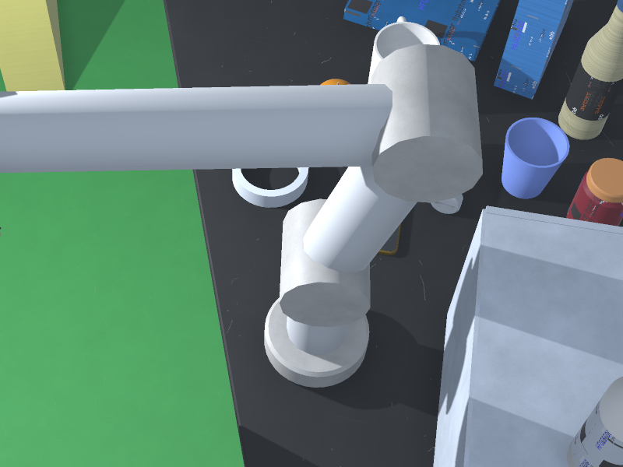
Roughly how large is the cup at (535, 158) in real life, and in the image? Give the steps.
Physical size: about 10.0 cm
Endpoints: (531, 197), (540, 118)
Size in the image = sqrt((540 - 531)^2 + (197 - 118)^2) = 80 px
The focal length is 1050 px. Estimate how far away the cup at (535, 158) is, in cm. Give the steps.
Distance from the camera = focal length * physical size / size in the image = 1050 * 10.0 / 80 = 131.2 cm
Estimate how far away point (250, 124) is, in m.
0.844
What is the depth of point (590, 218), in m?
1.263
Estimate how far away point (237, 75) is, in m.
1.421
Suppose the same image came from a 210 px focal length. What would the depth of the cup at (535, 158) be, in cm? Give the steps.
Distance from the camera = focal length * physical size / size in the image = 210 * 10.0 / 80 = 26.2 cm
